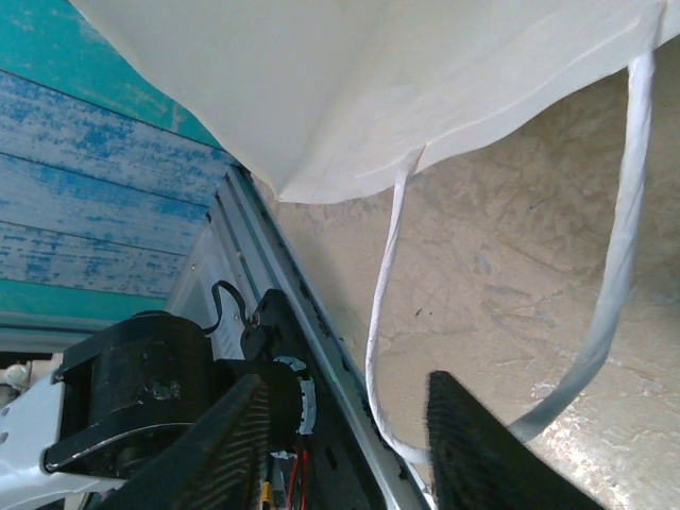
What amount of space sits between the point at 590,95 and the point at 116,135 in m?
0.43

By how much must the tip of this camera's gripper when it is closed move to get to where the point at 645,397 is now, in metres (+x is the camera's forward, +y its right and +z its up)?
(0.056, 0.111, -0.021)

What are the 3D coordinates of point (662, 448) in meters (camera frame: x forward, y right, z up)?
(0.146, 0.114, -0.069)

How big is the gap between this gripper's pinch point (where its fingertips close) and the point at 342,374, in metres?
0.20

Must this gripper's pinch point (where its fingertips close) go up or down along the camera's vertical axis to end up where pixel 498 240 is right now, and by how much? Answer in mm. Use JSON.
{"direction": "up", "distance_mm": 39}

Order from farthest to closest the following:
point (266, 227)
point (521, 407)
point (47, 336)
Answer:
point (47, 336), point (266, 227), point (521, 407)

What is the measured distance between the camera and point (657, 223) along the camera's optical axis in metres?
0.16

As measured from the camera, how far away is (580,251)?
0.18m

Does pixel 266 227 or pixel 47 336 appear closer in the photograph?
pixel 266 227

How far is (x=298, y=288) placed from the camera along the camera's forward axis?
34.7cm

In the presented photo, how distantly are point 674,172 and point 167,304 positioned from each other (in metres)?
0.59

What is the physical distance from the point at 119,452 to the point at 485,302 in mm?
198

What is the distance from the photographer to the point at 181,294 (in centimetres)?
55.7

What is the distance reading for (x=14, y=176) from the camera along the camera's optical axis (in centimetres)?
42.1

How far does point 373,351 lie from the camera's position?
25.6 centimetres

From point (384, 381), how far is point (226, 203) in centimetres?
32.7

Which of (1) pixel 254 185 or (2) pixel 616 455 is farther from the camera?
(1) pixel 254 185

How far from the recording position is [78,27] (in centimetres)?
37.2

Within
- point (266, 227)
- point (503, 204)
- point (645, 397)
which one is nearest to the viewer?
point (645, 397)

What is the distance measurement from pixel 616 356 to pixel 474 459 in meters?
0.13

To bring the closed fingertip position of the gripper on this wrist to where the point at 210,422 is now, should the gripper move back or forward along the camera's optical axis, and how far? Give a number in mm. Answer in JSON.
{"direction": "back", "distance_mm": 21}

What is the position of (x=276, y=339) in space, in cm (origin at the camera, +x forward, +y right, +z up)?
(33.8, -5.1, -7.0)

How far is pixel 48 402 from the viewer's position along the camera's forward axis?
0.732 ft

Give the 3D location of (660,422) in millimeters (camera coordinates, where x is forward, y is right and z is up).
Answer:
(148, 115, -61)

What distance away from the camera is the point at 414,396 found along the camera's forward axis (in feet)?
0.76

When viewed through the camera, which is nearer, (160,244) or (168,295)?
(160,244)

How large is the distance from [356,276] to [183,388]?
13.2cm
